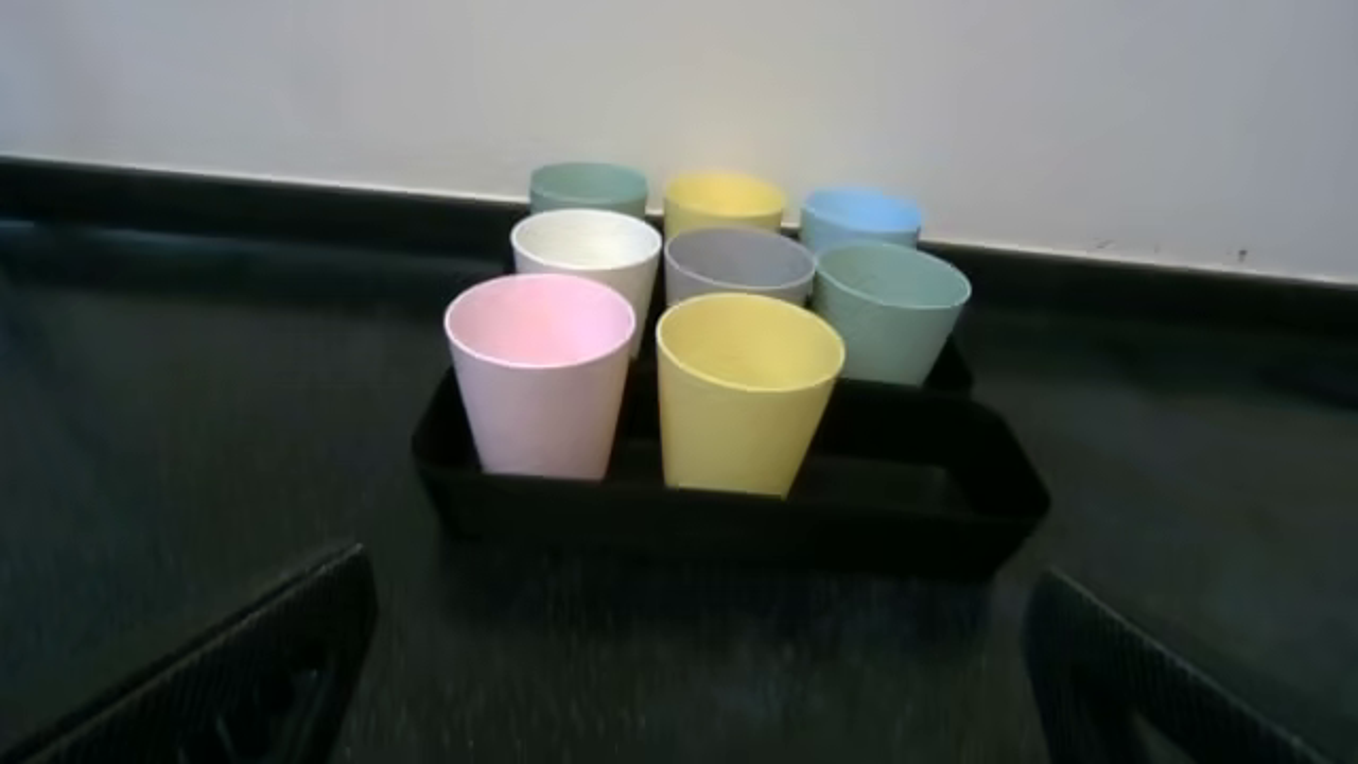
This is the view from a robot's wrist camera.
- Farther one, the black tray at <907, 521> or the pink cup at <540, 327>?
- It would be the pink cup.
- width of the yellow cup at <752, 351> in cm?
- Something like 6.5 centimeters.
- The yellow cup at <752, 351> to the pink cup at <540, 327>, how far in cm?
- Roughly 9.8 centimeters in a straight line.
